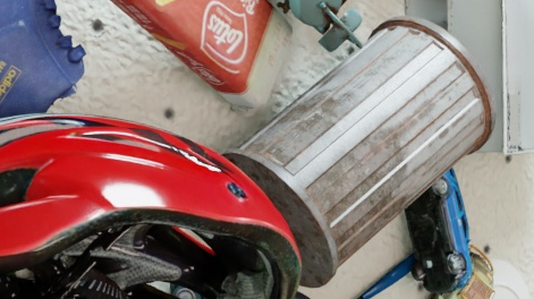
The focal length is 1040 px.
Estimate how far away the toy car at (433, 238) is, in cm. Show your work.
Opposite edges: (434, 181), (452, 291)
Physical size: about 9.8 cm
Size in the image = sqrt((452 - 434)^2 + (291 - 181)^2) = 111 px
Depth = focal length * physical size / size in the image = 1040 * 9.8 / 111 = 91.8 cm
